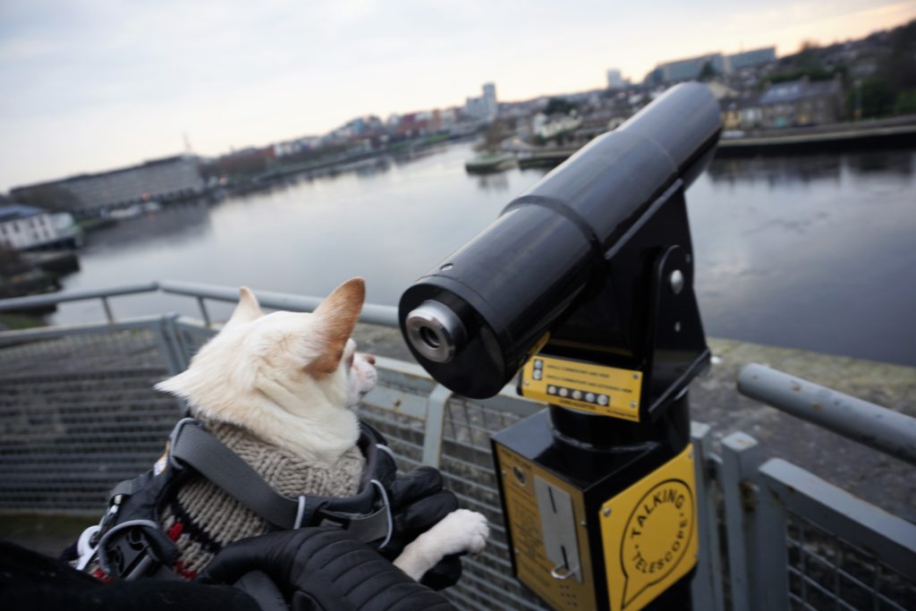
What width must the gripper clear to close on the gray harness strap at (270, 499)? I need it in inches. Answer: About 1.0 inches.
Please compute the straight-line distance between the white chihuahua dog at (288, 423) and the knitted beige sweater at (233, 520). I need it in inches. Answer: About 4.0 inches.
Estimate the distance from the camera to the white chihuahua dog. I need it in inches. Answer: About 24.6 inches.
